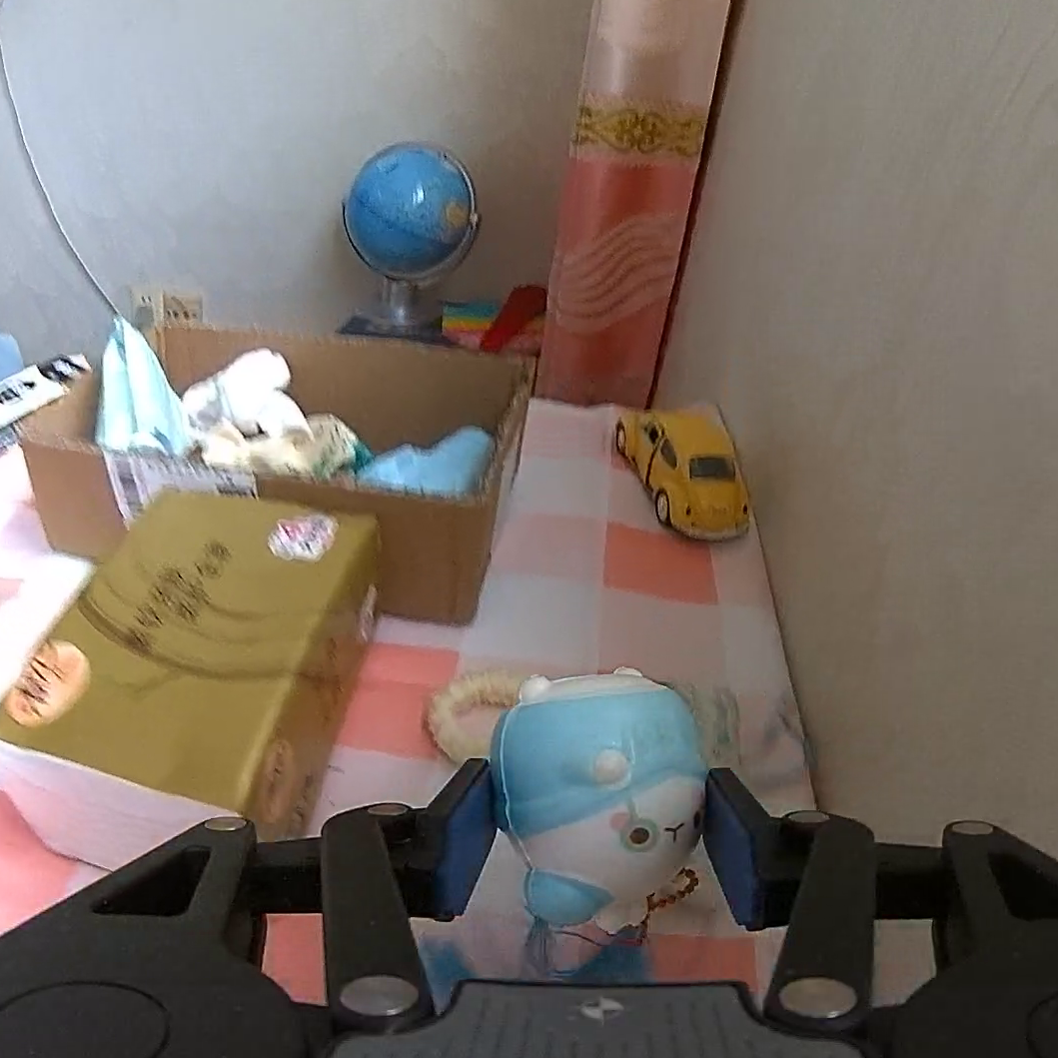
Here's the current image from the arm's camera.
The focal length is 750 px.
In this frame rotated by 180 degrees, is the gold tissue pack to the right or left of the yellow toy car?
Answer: right
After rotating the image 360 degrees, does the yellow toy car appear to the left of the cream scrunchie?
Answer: no
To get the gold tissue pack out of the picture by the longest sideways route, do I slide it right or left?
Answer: right
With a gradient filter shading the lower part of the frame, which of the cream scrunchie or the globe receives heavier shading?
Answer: the cream scrunchie
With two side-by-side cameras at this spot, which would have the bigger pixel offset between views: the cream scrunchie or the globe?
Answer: the cream scrunchie
